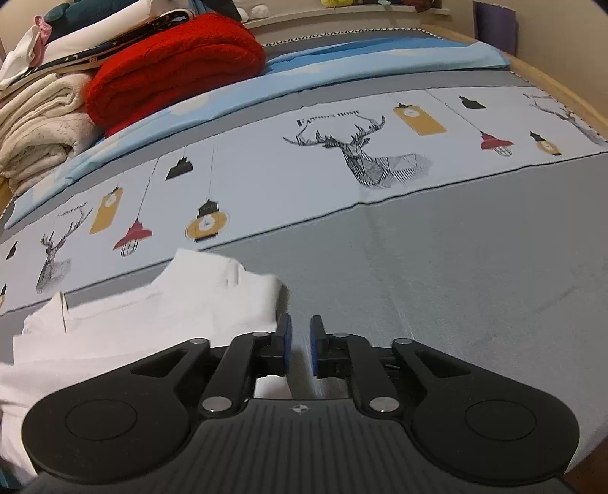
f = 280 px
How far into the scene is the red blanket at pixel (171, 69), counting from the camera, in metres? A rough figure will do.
~0.60 metres
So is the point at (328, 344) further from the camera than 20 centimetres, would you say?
No
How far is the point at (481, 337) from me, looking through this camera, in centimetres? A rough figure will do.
~21 centimetres
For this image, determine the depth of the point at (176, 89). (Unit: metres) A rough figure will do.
~0.67 metres
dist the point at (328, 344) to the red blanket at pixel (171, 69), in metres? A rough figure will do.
~0.84 metres
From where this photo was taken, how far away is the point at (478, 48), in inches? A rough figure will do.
~23 inches
